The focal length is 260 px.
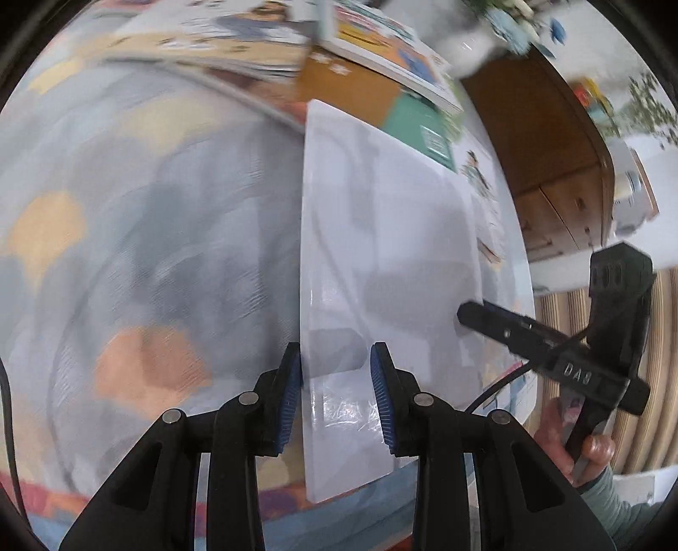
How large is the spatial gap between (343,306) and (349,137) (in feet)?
0.347

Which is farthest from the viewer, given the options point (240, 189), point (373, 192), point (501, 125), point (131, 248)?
point (501, 125)

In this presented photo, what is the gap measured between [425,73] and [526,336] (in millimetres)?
284

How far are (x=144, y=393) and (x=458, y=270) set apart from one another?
22.3cm

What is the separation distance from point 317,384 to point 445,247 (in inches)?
5.46

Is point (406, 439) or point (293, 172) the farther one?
point (293, 172)

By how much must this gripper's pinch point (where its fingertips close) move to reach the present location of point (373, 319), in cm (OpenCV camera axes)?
(2.1, -1.5, 1.1)

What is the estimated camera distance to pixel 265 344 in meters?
0.122

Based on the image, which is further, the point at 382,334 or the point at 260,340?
the point at 382,334

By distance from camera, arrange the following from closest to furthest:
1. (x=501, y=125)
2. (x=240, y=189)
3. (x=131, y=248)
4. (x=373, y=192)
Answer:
(x=131, y=248) → (x=240, y=189) → (x=373, y=192) → (x=501, y=125)

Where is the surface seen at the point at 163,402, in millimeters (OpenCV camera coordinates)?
(-79, 54, 90)

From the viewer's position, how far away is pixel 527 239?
71.7cm

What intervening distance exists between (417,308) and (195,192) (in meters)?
0.147

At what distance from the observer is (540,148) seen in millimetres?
338

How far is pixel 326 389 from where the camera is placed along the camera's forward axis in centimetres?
12.2

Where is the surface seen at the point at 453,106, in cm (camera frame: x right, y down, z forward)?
(13.0, -19.7, 22.0)

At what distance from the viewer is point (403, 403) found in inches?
2.97

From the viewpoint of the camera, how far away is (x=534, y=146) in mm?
348

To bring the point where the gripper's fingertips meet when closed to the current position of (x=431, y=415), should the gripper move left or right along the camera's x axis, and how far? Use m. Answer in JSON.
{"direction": "right", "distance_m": 0.028}

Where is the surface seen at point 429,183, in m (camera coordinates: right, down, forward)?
(0.074, -0.078, 0.187)

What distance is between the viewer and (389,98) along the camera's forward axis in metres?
0.182

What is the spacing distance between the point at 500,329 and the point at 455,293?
0.155 ft

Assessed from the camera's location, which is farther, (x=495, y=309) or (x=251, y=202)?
(x=495, y=309)

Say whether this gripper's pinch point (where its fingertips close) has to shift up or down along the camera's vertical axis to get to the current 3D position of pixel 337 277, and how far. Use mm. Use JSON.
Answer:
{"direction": "up", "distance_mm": 37}

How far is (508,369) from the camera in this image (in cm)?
25.8

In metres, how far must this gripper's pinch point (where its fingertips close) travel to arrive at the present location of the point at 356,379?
0.020

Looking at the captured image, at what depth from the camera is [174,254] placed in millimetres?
105
